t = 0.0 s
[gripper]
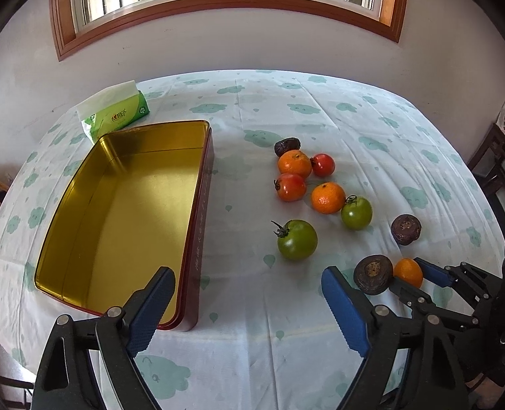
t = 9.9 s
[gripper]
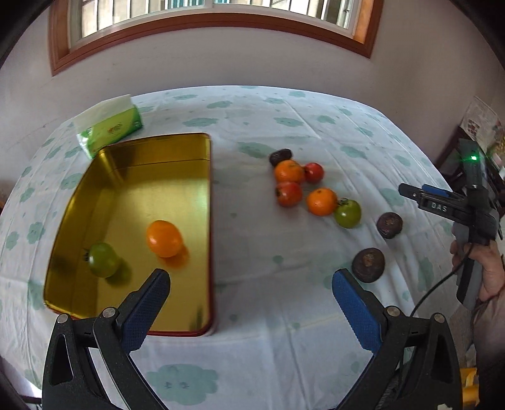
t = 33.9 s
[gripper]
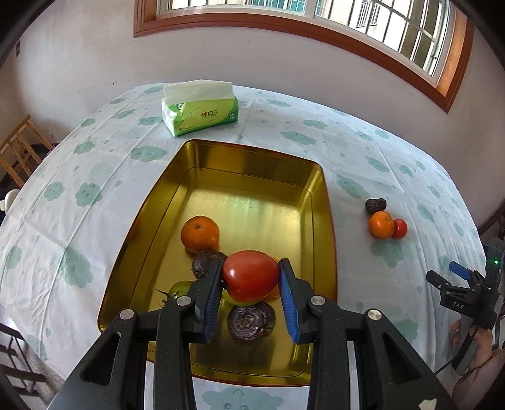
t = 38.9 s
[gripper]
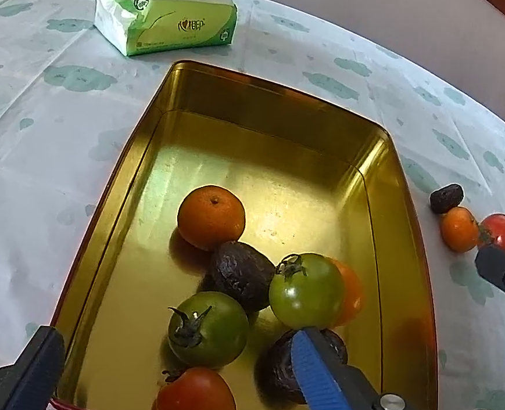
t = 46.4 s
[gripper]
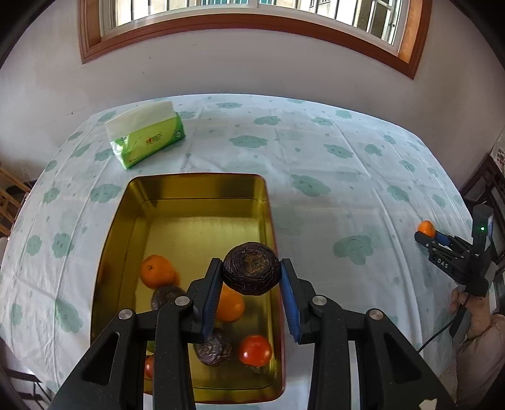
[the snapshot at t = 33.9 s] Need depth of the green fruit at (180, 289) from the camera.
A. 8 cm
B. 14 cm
B. 14 cm
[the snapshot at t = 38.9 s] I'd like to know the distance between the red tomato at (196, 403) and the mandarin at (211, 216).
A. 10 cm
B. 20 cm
A. 10 cm
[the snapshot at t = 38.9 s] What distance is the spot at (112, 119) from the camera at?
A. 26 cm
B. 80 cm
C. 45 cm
A. 26 cm
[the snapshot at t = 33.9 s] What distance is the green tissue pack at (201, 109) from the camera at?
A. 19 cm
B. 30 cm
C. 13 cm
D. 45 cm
B. 30 cm
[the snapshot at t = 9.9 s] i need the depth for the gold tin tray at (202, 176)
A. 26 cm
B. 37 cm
A. 26 cm
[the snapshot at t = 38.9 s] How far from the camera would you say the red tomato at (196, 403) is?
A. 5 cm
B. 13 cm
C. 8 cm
B. 13 cm
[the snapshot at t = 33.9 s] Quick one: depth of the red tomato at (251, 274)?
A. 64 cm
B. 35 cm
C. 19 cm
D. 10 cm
D. 10 cm
